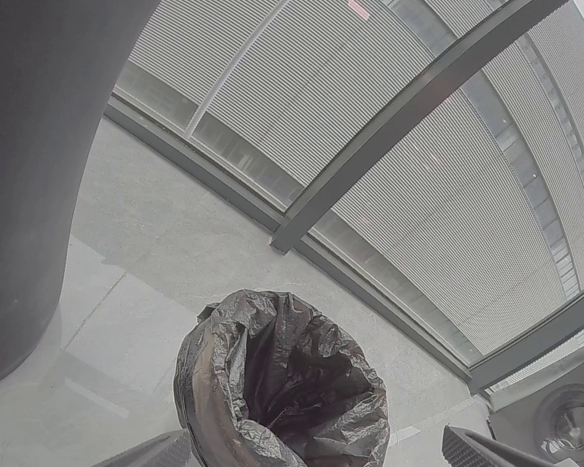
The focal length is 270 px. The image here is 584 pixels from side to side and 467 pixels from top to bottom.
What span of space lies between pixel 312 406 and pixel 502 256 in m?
1.106

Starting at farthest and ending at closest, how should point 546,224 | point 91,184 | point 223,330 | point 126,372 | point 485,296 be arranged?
point 485,296
point 546,224
point 91,184
point 126,372
point 223,330

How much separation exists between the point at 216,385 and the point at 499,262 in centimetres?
125.2

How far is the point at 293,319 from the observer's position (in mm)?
301

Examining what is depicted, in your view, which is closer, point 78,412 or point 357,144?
point 78,412

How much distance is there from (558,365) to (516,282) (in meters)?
0.827

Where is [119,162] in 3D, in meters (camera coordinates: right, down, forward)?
(-0.480, -0.220, 0.698)

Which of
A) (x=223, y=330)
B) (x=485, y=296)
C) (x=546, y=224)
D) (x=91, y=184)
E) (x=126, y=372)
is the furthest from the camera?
(x=485, y=296)

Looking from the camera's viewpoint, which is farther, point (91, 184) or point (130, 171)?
point (130, 171)

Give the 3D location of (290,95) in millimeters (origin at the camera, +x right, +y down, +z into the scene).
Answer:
(-9, -439, 829)

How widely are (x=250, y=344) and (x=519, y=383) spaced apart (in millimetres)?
1963

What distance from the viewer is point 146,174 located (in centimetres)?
73.6

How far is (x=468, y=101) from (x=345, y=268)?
73.3 centimetres

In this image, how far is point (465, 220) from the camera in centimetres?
91.4

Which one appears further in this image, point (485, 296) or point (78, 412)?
point (485, 296)

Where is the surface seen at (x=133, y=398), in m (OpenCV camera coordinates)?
(-0.247, 0.233, 0.320)

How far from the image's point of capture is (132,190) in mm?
654

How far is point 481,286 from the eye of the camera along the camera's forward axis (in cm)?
103.9

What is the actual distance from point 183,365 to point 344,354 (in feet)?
0.667

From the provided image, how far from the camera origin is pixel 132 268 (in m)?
0.496

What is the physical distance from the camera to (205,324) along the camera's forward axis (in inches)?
9.66

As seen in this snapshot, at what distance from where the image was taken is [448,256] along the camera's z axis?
0.992m

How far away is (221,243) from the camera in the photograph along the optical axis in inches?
28.94
